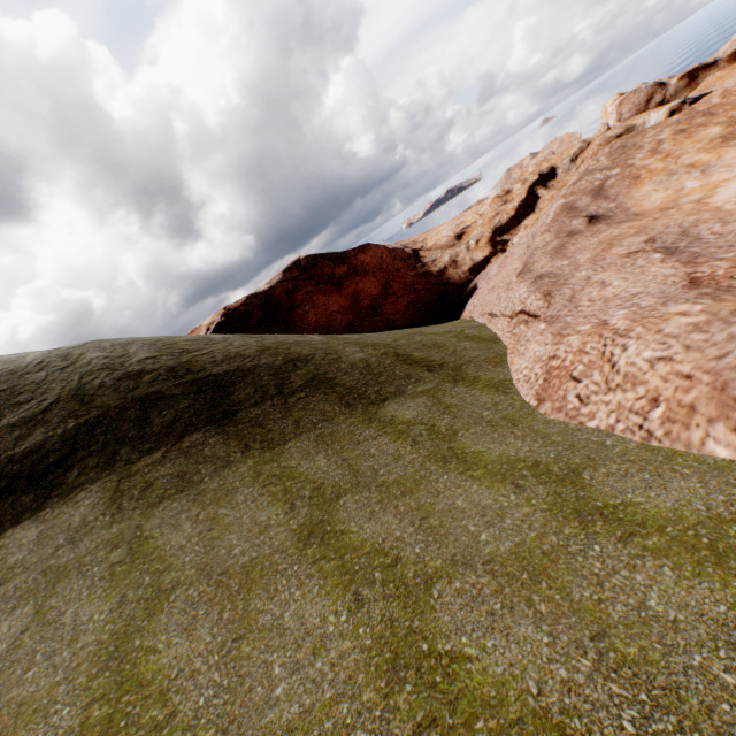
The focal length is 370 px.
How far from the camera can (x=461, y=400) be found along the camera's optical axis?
10.3 m

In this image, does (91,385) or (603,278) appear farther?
(91,385)

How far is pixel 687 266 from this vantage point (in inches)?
364

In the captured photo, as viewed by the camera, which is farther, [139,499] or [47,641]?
[139,499]

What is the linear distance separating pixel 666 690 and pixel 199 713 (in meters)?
4.62

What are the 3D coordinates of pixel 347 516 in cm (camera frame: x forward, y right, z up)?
(686, -37, -277)

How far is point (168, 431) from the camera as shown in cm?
1080

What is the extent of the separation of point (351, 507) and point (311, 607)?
216 centimetres

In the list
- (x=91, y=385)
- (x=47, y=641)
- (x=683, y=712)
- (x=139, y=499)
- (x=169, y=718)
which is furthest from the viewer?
(x=91, y=385)

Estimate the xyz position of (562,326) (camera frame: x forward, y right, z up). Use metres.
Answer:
(10.38, 5.50, 1.18)

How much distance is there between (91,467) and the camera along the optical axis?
10141 millimetres

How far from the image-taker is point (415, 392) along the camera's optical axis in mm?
11422

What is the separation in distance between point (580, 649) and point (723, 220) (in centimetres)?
1284

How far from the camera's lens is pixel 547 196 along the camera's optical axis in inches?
1462

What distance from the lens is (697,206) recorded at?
1238cm

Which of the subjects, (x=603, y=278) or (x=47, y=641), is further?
(x=603, y=278)

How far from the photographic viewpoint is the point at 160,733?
13.3 feet

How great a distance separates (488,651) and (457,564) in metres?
1.32

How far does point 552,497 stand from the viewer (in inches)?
226

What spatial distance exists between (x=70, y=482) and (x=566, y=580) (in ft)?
38.5

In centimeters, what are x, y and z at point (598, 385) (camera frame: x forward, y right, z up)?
(776, 486, -38)

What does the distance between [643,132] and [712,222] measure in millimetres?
20199

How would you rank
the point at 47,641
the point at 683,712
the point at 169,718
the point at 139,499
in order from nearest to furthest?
1. the point at 683,712
2. the point at 169,718
3. the point at 47,641
4. the point at 139,499
